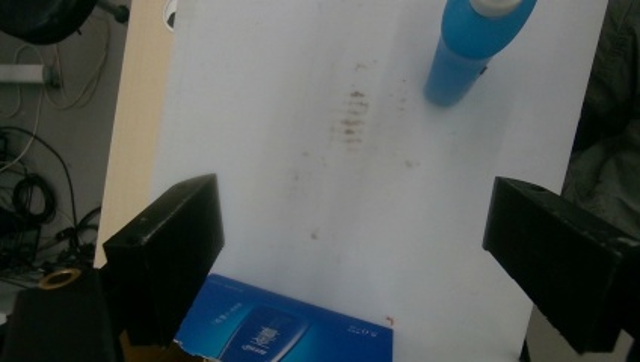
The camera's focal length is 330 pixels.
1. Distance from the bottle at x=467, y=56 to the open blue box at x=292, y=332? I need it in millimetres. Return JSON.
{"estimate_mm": 296}
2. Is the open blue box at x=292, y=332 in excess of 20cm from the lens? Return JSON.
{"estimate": true}
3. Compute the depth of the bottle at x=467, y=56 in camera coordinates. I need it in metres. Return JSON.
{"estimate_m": 0.228}
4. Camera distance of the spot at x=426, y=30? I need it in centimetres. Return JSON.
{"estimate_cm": 37.4}
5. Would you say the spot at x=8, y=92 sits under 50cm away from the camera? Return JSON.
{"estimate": false}
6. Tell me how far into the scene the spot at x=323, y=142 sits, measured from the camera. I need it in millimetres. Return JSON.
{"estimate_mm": 402}
